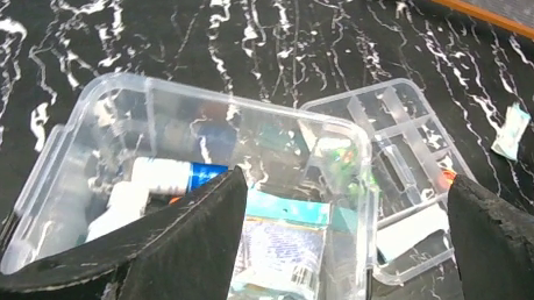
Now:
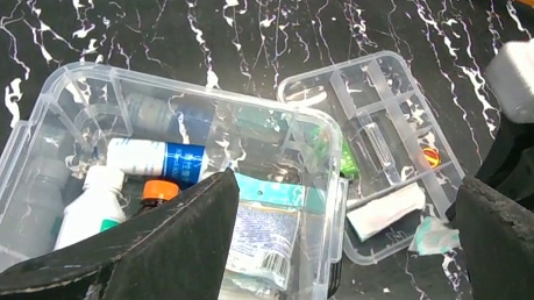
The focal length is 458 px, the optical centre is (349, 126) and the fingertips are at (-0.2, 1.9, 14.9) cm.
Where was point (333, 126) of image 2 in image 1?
[360, 133]
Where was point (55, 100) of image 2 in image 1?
[91, 108]
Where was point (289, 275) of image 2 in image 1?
[318, 290]
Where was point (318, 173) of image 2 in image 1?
[340, 195]
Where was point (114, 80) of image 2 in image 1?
[148, 90]
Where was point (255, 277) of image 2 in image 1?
[283, 292]
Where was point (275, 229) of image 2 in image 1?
[302, 244]
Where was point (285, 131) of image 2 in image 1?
[307, 155]
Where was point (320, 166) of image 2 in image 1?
[343, 187]
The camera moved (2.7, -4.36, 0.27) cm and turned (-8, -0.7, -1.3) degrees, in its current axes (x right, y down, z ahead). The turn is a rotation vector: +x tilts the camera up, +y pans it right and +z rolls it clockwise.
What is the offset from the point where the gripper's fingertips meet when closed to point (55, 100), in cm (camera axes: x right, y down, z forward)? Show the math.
Match in image 1: (91, 108)
Lens distortion: small
Without the rotation = (91, 108) rotated by (8, 0.7, 1.3) degrees = (95, 38)
Parallax in y = 38 − 100 = -62 px
Pixels from centre = 38 − 126 = -88 px
Depth = (focal length × move down − pixels from centre × move ahead) / parallax = (458 × (-4.36) − (-88) × 0.27) / (-62) = (-1996.88 − (-23.76)) / (-62) = -1973.12 / (-62) = 31.8 cm
Right of the camera ≈ -20.7 cm
Down from the camera ≈ -1.8 cm
From the fingertips = (right, down, depth) − fingertips = (-20.7, -1.8, 31.8) − (-0.2, 1.9, 14.9) = (-20.5, -3.7, 16.9) cm
If I closed now, would that point be between the fingertips? no
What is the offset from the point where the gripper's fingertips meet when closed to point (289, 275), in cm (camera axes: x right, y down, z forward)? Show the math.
Match in image 1: (318, 290)
Lens distortion: small
Without the rotation = (318, 290) rotated by (8, 0.7, 1.3) degrees = (322, 220)
Parallax in y = 220 − 275 = -55 px
Pixels from centre = 220 − 126 = 94 px
Depth = (focal length × move down − pixels from centre × move ahead) / parallax = (458 × (-4.36) − 94 × 0.27) / (-55) = (-1996.88 − 25.38) / (-55) = -2022.26 / (-55) = 36.8 cm
Right of the camera = (x − centre x) × depth / focal length = (289 − 349) × 36.8 / 458 = -4.8 cm
Down from the camera = (y − centre y) × depth / focal length = (275 − 126) × 36.8 / 458 = 12.0 cm
From the fingertips = (right, down, depth) − fingertips = (-4.8, 12.0, 36.8) − (-0.2, 1.9, 14.9) = (-4.6, 10.1, 21.9) cm
If I closed now, would that point be between the fingertips? no
